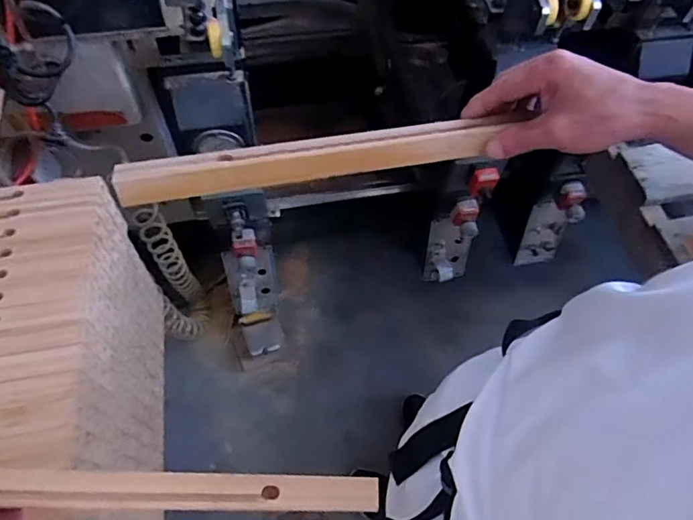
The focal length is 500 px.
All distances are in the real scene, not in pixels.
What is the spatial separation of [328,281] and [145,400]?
98.2cm

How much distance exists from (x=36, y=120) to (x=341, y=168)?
67.6cm

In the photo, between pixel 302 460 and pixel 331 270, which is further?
pixel 331 270

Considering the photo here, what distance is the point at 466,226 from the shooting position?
124.1 centimetres

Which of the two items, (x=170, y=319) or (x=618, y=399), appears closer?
(x=618, y=399)

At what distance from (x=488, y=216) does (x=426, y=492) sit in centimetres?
120.6

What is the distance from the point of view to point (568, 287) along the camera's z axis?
5.535 ft

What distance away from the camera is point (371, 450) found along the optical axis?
1.35 metres

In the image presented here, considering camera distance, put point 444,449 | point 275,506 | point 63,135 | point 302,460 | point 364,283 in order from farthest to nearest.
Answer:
point 364,283, point 302,460, point 63,135, point 444,449, point 275,506

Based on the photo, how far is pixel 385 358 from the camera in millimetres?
1508

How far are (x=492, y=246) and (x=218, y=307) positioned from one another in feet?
2.86

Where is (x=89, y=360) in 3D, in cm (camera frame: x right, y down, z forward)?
(-24.3, 9.5, 47.7)

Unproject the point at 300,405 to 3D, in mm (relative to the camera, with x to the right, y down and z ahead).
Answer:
(-128, 405, 1403)

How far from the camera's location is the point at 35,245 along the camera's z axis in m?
0.52

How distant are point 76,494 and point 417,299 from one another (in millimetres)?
1348

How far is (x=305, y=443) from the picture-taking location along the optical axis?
1.38 metres

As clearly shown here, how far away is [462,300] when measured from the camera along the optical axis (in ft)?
5.43

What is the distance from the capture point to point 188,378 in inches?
55.19

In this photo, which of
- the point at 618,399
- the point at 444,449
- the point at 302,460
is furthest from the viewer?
the point at 302,460

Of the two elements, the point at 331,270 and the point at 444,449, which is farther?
the point at 331,270

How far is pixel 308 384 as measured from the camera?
143.1 cm

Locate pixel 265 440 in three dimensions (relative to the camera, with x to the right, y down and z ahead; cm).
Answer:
(-22.4, 49.6, 138.6)

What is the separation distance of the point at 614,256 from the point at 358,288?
0.81 metres
